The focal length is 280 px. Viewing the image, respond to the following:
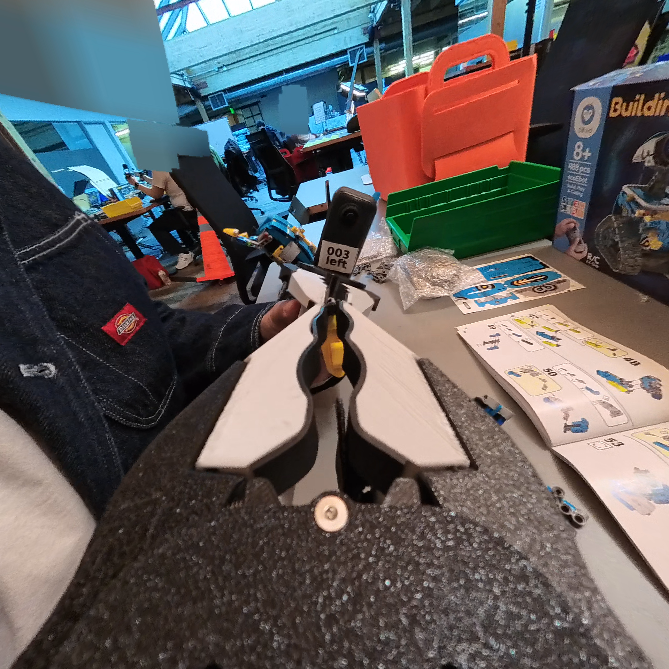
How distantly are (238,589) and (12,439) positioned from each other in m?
0.21

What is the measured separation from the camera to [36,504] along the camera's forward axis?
166 mm

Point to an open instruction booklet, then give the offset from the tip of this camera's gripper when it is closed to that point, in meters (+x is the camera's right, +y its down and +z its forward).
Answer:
(561, 373), offset (0.225, 0.054, 0.125)

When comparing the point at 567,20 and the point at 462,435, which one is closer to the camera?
the point at 462,435

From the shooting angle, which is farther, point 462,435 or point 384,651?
point 462,435

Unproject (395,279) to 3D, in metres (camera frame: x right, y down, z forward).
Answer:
(0.111, -0.099, 0.512)

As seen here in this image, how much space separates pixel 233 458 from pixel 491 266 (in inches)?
21.57

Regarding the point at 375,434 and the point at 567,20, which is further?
the point at 567,20

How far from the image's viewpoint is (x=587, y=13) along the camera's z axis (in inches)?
35.05

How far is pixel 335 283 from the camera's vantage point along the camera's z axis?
26.3 cm

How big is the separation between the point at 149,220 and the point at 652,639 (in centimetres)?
457.6

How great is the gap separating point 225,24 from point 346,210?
7049 mm

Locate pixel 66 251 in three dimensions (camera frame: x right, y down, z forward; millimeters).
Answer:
(-223, -69, 233)

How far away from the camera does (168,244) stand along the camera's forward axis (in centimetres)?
320.8

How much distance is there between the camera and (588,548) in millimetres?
191

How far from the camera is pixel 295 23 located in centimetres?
483.8

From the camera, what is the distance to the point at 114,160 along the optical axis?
4.94 metres

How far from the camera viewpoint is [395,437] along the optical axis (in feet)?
0.23
